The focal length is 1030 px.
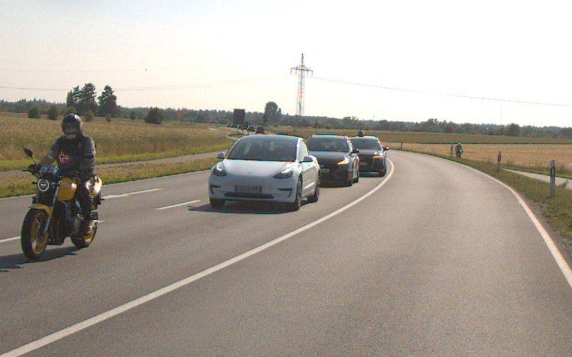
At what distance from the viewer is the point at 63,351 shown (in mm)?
6956

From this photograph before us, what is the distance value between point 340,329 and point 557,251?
7.18 m

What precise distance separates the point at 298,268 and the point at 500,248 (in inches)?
161

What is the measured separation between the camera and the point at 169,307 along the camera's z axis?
882 cm

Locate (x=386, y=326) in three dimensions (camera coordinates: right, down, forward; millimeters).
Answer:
(806, 1140, 8453)

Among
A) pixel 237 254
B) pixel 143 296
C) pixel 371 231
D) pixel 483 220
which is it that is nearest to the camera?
pixel 143 296

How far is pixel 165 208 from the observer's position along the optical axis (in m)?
20.0

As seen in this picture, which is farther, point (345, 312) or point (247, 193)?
point (247, 193)

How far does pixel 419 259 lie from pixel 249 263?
7.86ft

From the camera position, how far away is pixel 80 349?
708cm

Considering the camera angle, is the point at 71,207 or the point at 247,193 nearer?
the point at 71,207

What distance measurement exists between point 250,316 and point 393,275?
315 cm

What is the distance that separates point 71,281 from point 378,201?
14.4 meters

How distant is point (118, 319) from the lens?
26.9ft

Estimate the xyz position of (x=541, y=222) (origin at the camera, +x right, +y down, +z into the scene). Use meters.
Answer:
(4.83, 0.78, 19.76)

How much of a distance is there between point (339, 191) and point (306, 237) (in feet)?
40.3

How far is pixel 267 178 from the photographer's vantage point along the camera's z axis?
67.3 ft

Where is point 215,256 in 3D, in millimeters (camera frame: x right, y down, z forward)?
(-873, 912, 12711)

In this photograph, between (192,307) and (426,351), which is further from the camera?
(192,307)

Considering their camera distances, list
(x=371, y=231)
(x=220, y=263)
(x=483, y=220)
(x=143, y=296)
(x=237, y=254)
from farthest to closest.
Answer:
(x=483, y=220) → (x=371, y=231) → (x=237, y=254) → (x=220, y=263) → (x=143, y=296)

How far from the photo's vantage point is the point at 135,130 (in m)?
63.2

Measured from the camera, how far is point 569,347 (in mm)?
7885

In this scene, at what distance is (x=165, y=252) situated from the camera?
12.8m
